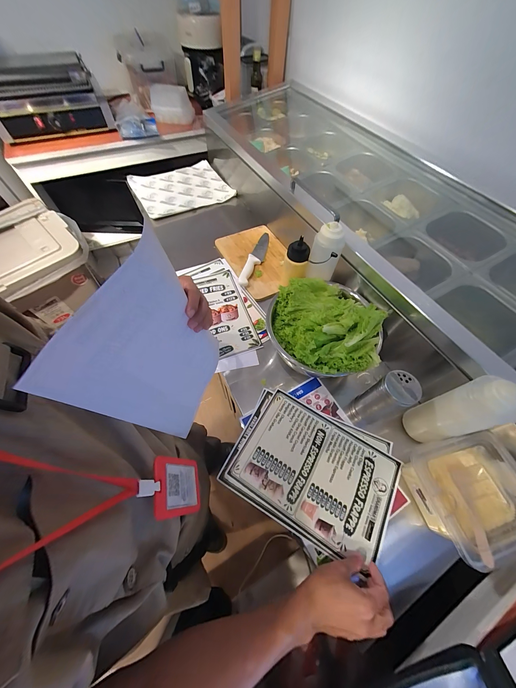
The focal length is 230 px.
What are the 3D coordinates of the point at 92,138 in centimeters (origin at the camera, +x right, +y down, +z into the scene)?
(-75.0, -93.1, 106.2)

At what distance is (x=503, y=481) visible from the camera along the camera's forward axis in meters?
0.402

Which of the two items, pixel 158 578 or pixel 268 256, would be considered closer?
pixel 158 578

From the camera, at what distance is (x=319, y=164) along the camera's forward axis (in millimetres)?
751

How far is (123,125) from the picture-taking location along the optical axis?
1.065m

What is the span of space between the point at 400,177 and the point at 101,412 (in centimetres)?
90.2

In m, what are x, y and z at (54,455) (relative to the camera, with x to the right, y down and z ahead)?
(-0.173, 0.094, 0.199)

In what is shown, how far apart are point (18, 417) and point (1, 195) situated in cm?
146.0

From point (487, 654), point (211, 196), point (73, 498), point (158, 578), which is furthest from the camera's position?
point (211, 196)

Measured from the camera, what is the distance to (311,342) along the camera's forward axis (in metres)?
0.451

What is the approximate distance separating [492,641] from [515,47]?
1382 mm

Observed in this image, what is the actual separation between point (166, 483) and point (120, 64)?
5.878ft

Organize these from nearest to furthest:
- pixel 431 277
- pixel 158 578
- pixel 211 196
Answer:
pixel 158 578 < pixel 431 277 < pixel 211 196

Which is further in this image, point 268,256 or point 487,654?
point 268,256

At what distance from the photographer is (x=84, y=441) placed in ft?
0.751

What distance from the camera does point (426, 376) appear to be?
0.626 m

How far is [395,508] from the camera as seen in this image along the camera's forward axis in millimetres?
440

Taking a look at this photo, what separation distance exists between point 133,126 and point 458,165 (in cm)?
149.3

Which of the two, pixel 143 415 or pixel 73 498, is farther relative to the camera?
pixel 143 415

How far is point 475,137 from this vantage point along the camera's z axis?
0.953m

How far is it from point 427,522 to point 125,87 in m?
2.050

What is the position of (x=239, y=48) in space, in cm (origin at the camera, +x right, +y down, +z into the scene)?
(-8.6, -139.1, 110.2)

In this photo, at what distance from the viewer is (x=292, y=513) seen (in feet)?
1.415
